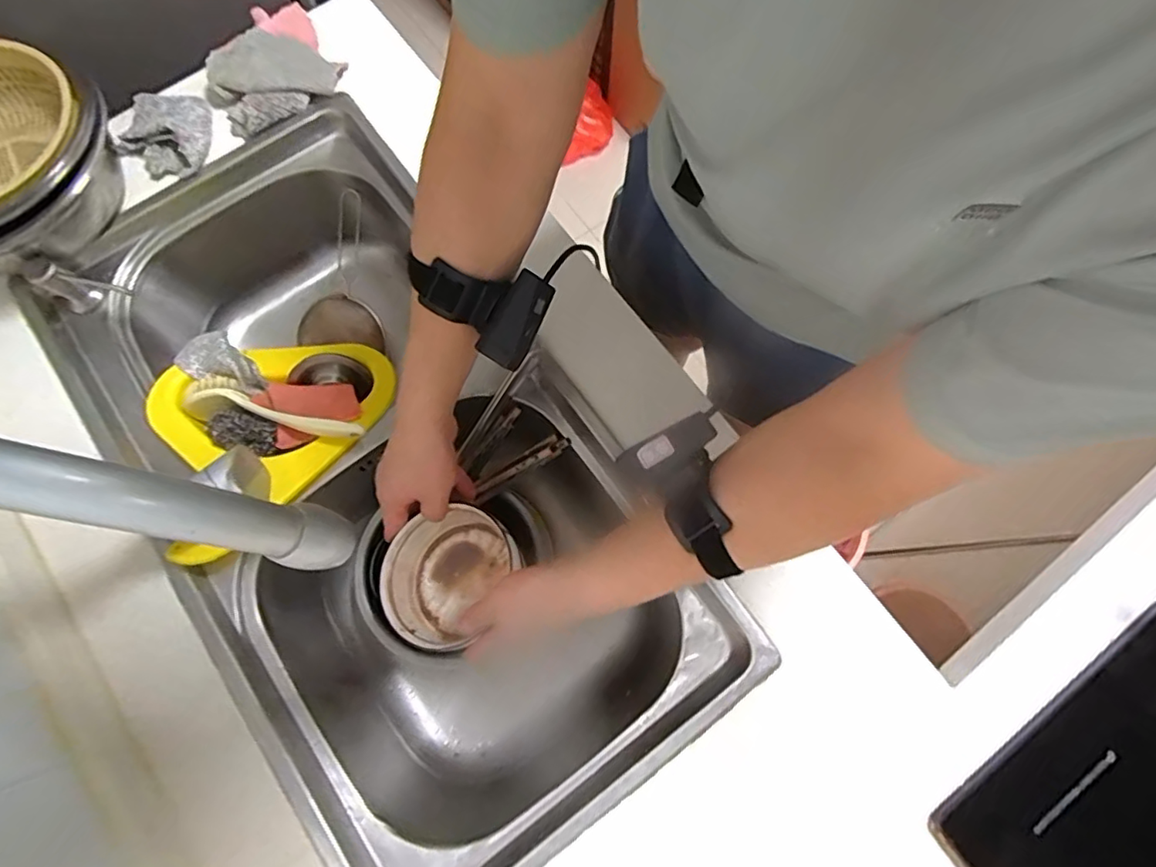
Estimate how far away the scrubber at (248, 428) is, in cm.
56.4
